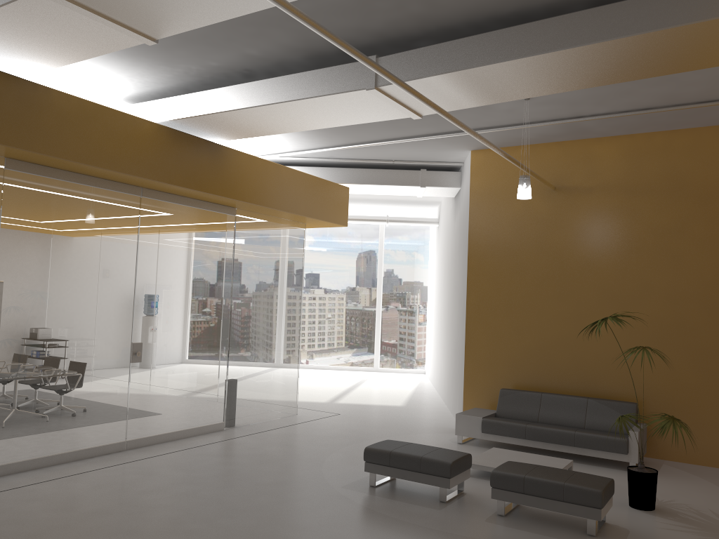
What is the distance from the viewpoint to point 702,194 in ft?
27.4

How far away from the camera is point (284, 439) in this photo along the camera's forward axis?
865cm

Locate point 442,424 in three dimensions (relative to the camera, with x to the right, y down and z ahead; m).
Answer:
(1.36, 2.56, 10.23)

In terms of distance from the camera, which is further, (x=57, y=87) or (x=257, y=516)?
(x=57, y=87)

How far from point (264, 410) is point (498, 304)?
13.3 ft

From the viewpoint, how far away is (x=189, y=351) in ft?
28.1

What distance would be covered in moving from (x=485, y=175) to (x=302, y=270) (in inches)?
136

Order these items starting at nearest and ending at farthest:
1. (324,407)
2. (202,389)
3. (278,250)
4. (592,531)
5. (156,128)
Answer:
(592,531) < (156,128) < (202,389) < (278,250) < (324,407)

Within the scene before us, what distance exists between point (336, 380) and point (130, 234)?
8756 mm

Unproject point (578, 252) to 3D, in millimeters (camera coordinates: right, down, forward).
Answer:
(3221, -253, 9141)

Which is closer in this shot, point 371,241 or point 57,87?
point 57,87

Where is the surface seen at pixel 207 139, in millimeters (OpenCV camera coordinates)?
(-2041, -1749, 8360)

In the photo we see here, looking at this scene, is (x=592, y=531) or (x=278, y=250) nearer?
(x=592, y=531)

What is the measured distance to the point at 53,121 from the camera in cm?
635

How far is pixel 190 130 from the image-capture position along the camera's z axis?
7.93 metres

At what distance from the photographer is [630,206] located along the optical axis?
28.9 ft

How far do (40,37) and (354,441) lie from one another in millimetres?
6175

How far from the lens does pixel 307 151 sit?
10.5 meters

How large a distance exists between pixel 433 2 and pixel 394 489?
474 centimetres

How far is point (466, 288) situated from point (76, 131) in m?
6.11

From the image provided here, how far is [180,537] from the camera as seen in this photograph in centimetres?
496

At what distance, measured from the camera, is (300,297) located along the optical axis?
10.7m

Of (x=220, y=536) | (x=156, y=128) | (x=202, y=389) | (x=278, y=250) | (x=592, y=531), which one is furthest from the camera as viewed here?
(x=278, y=250)
